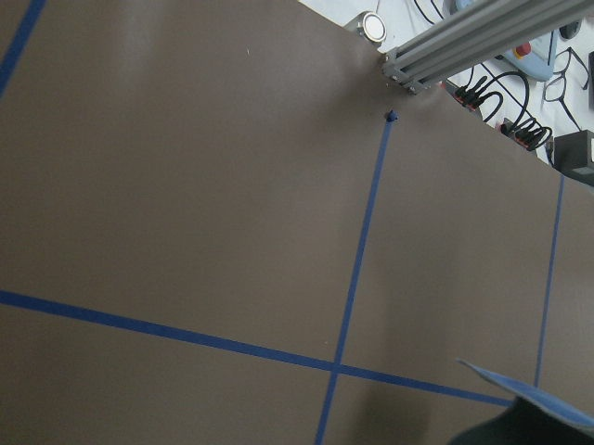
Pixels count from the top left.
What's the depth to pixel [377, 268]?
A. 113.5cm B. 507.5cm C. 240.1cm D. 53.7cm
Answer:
D
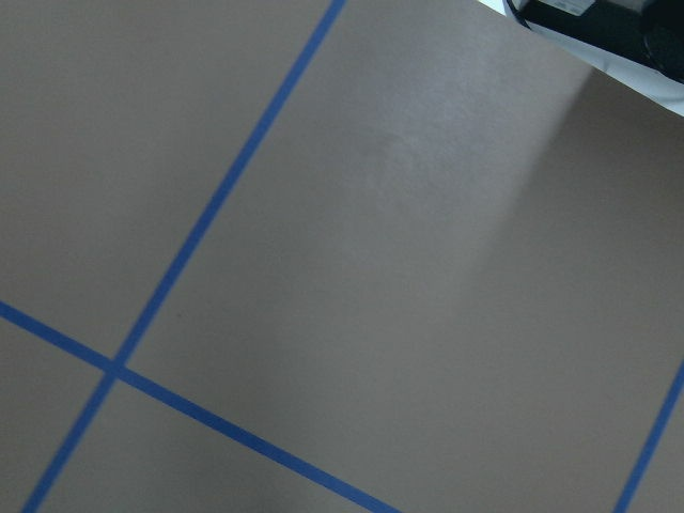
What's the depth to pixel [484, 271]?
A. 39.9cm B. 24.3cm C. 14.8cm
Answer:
A
